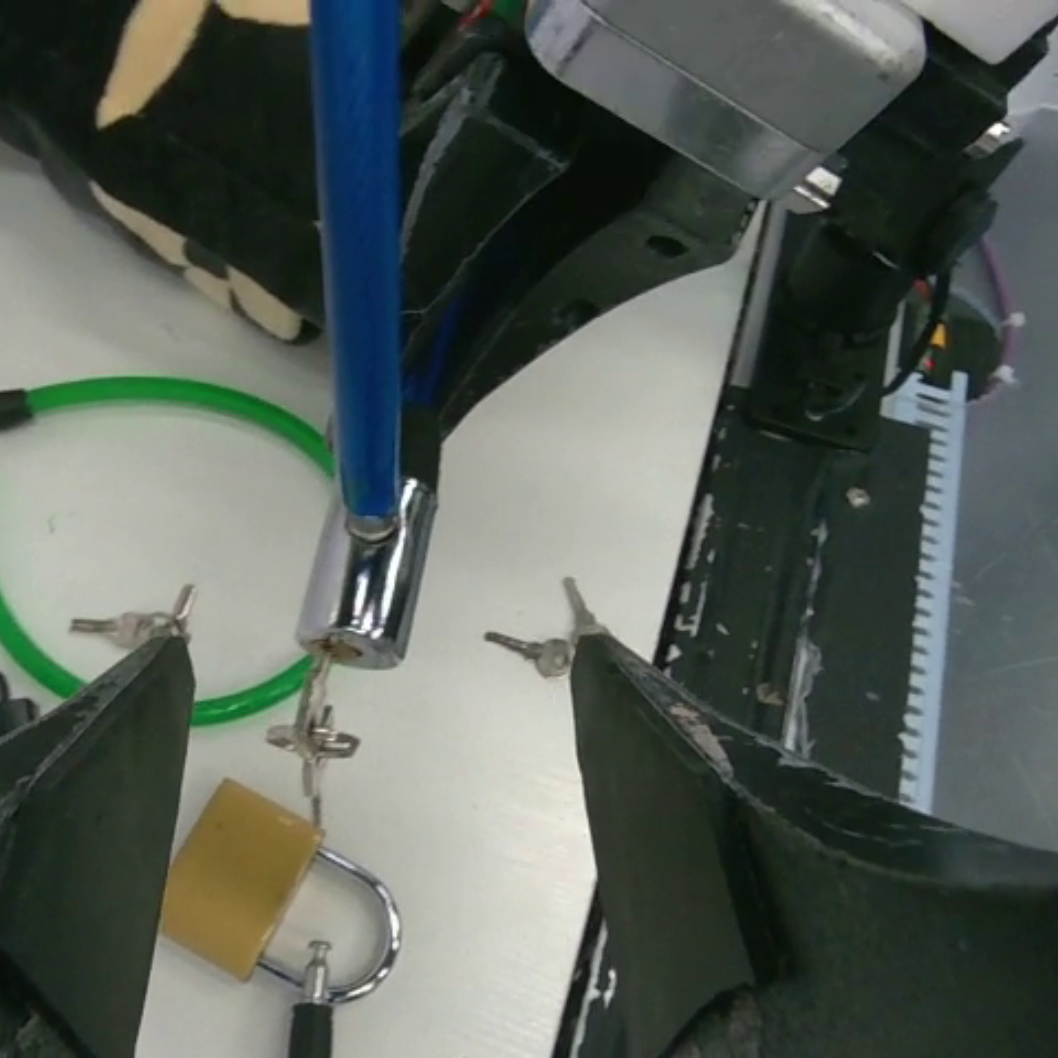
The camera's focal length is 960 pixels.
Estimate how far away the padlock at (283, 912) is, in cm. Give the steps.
Real size ≈ 6.0 cm
Endpoints: (244, 980), (323, 845)
Size in pixels = √((323 − 244)² + (980 − 845)²) = 156 px
Depth = focal length × real size ÷ size in pixels = 960 × 6.0 ÷ 156 = 36.9 cm
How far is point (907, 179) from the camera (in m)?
0.43
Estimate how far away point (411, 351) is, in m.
0.22
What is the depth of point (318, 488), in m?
0.50
